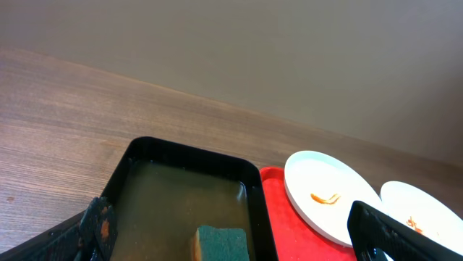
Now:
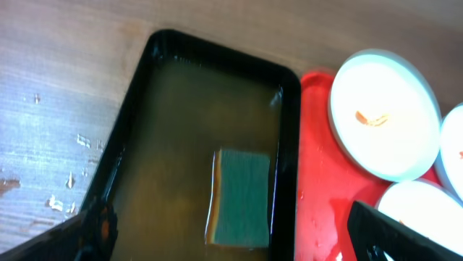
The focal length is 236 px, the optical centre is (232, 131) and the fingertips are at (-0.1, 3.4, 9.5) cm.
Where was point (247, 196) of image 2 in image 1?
out of view
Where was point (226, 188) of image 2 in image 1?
out of view
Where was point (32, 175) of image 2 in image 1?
out of view
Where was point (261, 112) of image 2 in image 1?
[229, 200]
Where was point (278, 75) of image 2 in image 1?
[239, 168]
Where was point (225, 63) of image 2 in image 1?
[193, 162]
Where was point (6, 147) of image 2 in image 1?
out of view
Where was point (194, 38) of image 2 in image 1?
[168, 141]
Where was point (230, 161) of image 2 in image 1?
[208, 235]
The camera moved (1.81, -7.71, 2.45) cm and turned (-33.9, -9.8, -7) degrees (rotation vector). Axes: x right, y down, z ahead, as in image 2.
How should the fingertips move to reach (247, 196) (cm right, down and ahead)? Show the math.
Same point in image 1: out of view, so can't triangulate
Depth ≈ 23.3 cm
Right of the camera = (x − centre x) × depth / focal length = (247 − 232) × 23.3 / 236 = 1.5 cm
Down from the camera = (y − centre y) × depth / focal length = (196 − 131) × 23.3 / 236 = 6.4 cm
From the fingertips = (right, down, depth) − fingertips = (1.5, 6.4, 23.3) − (-0.1, 3.4, 9.5) = (1.6, 3.0, 13.8) cm
Would the fingertips close on that exact spot? no
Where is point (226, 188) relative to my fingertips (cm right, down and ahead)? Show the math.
Same point in image 1: out of view, so can't triangulate
Depth ≈ 23.0 cm
Right of the camera = (x − centre x) × depth / focal length = (226 − 232) × 23.0 / 236 = -0.6 cm
Down from the camera = (y − centre y) × depth / focal length = (188 − 131) × 23.0 / 236 = 5.6 cm
From the fingertips = (right, down, depth) − fingertips = (-0.6, 5.6, 23.0) − (-0.1, 3.4, 9.5) = (-0.5, 2.2, 13.5) cm
Would the fingertips close on that exact spot? no
